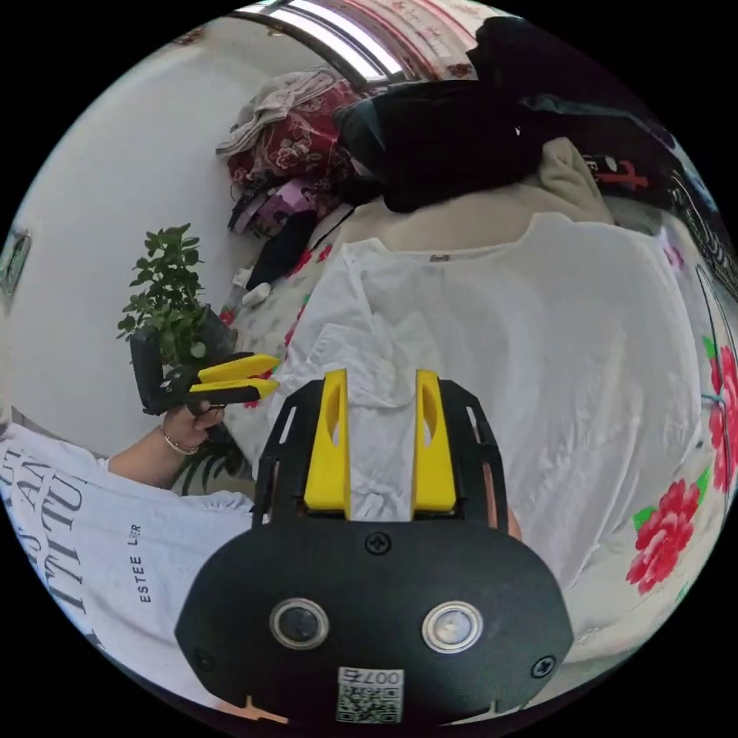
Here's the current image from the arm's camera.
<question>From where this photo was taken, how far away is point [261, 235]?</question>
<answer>about 0.756 meters</answer>
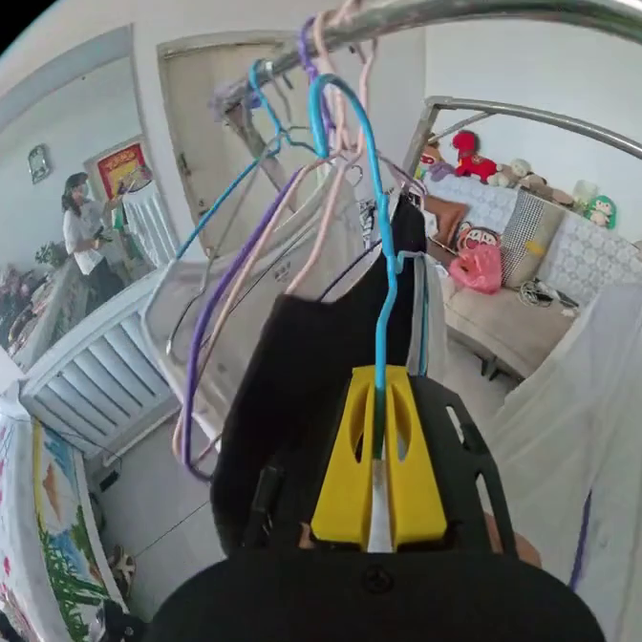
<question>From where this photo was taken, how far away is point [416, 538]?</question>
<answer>about 0.047 meters</answer>
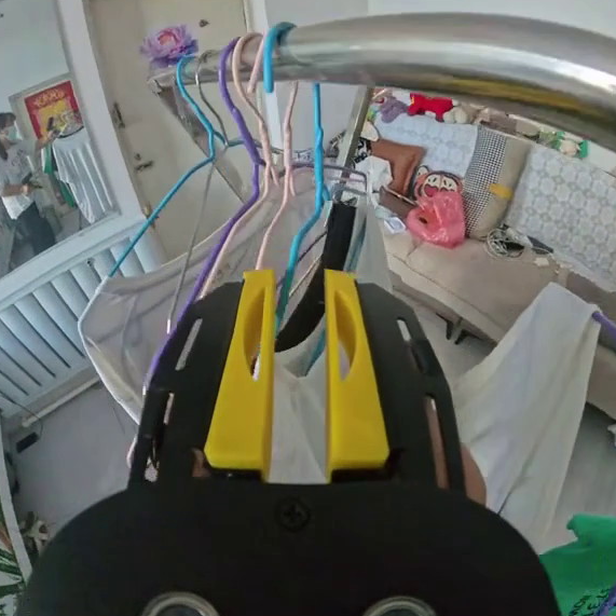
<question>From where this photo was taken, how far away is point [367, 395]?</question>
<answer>about 0.074 meters</answer>
